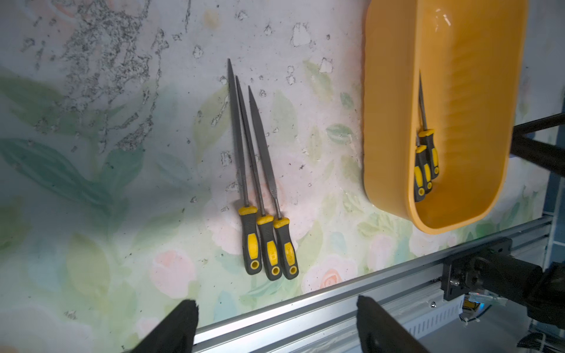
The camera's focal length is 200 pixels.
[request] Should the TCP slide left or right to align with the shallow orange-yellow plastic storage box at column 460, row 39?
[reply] Right.
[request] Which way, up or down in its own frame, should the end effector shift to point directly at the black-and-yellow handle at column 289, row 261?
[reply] Down.
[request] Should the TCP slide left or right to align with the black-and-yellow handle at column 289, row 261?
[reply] Right.
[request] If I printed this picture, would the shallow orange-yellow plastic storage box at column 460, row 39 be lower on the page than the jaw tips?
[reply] Nope.
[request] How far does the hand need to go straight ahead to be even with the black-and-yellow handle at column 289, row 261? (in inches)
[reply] ~3.1 in.
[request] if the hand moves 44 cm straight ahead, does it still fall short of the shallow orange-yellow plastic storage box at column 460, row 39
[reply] Nope.
